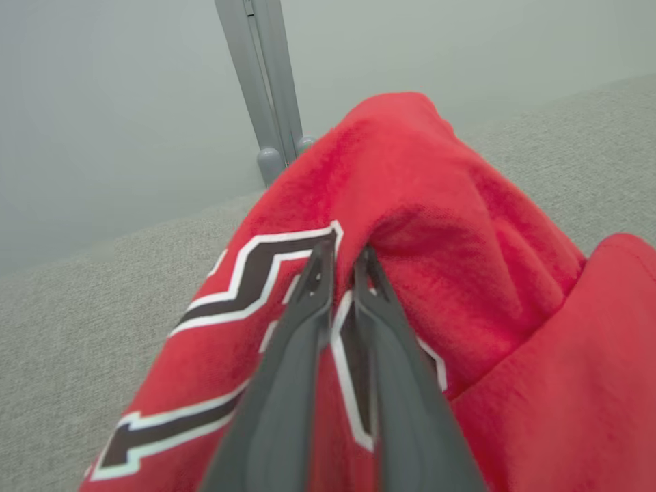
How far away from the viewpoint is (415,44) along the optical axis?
48.2 cm

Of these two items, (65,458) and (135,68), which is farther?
(135,68)

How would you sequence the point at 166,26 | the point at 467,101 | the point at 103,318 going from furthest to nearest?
the point at 467,101, the point at 166,26, the point at 103,318

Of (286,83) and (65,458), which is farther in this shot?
(286,83)

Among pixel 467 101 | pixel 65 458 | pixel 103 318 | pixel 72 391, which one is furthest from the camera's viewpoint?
pixel 467 101

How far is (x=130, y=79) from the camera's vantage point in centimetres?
40.8

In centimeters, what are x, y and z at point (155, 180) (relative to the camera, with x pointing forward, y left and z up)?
(51.5, 26.9, 10.4)

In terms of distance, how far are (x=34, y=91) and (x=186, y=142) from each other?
183 mm

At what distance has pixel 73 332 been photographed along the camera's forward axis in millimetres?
196

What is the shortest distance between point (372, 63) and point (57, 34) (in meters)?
0.40

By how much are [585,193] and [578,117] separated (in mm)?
134

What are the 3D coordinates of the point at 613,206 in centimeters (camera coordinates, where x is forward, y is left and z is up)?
(21.9, -19.7, 2.7)

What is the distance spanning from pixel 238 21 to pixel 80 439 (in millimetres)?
440

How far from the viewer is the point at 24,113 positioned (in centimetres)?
39.9

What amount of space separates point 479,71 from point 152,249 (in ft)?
1.89

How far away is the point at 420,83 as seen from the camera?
0.53 meters

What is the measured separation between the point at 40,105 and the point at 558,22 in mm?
781

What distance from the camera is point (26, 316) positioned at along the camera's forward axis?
208 mm

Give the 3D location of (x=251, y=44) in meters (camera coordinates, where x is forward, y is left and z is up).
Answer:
(0.417, 0.098, 0.261)

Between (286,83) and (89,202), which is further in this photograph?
(89,202)

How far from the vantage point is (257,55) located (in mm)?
430

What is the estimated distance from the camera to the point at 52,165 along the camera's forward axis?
0.45m

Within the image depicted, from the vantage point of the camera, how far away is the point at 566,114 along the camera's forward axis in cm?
31.8
